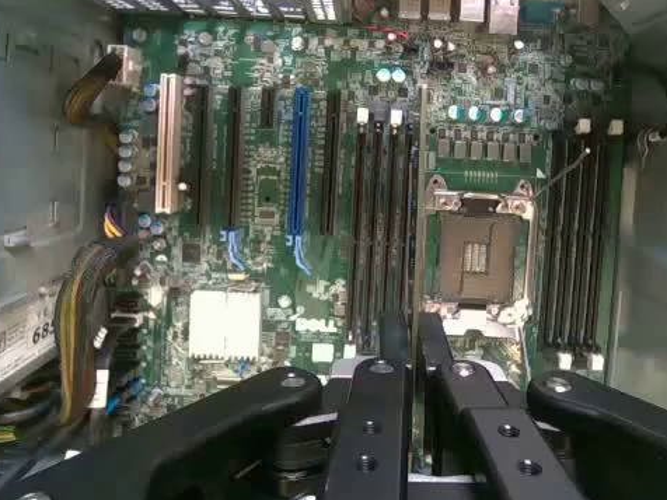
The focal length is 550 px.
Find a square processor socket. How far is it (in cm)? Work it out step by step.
Location: (477, 262)
Edge pixels: (475, 301), (480, 215)
Apparent size = √((480 − 475)² + (301 − 215)²) = 86 px
Real size ≈ 5.5 cm
Distance = focal length × real size / apparent size = 550 × 5.5 / 86 = 35.2 cm
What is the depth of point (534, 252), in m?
0.35
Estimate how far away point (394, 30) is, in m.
0.34
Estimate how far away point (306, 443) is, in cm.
9.8
